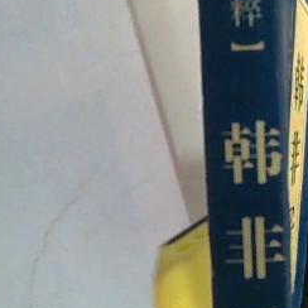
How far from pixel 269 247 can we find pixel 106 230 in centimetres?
48.0

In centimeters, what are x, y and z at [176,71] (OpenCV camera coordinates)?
(3.5, -12.4, 75.4)

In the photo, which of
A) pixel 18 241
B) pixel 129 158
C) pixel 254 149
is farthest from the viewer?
pixel 129 158

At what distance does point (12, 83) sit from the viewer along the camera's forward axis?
471mm

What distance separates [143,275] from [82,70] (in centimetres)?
23.5

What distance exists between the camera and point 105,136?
57.0 centimetres

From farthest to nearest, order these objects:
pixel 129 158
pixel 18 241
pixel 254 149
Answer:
pixel 129 158 → pixel 18 241 → pixel 254 149

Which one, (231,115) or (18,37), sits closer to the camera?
(231,115)

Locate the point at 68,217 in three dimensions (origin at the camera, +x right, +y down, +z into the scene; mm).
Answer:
(-76, 59, 479)

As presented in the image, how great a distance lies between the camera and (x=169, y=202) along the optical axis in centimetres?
64.7

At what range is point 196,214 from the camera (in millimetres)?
705

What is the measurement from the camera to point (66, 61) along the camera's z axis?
551mm

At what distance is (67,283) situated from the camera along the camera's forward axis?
45.2cm

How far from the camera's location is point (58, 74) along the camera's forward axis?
1.744 ft

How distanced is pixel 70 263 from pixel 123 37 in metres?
0.33

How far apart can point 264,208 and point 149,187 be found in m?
0.57

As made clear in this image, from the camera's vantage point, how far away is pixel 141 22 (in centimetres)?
77.5

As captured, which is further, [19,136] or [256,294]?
[19,136]

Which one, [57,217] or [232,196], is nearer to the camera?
[232,196]

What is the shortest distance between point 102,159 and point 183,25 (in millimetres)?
294

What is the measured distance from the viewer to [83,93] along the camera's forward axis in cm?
55.9

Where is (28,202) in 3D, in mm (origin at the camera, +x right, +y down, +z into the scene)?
(-103, 41, 444)
